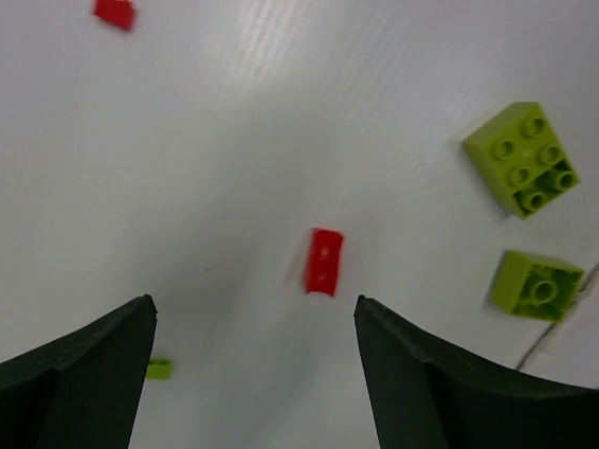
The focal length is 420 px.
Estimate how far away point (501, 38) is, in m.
0.193
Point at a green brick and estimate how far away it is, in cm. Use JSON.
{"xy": [515, 150], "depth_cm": 19.2}
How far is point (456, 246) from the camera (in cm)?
22.7
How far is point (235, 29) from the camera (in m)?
0.188
